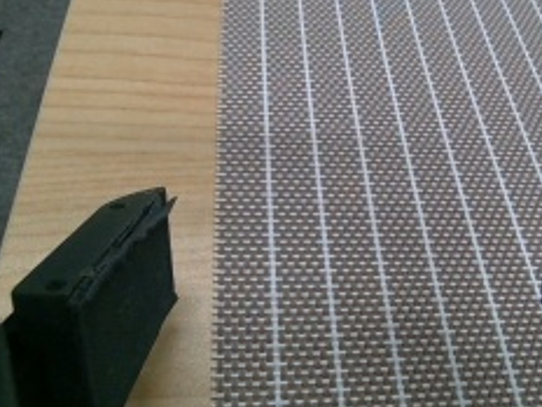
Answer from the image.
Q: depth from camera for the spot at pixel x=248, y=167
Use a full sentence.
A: Looking through the camera, the spot at pixel x=248, y=167 is about 13.0 cm away.
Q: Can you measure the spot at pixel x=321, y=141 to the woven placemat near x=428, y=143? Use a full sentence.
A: The distance from the spot at pixel x=321, y=141 to the woven placemat near x=428, y=143 is 3.0 cm.
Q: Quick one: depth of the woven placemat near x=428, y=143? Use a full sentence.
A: The distance between the lens and the woven placemat near x=428, y=143 is 13.8 cm.
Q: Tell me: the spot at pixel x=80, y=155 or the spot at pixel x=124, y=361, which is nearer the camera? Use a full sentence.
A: Looking at the spot at pixel x=80, y=155 and the spot at pixel x=124, y=361, what sits nearer the lens is the spot at pixel x=124, y=361.
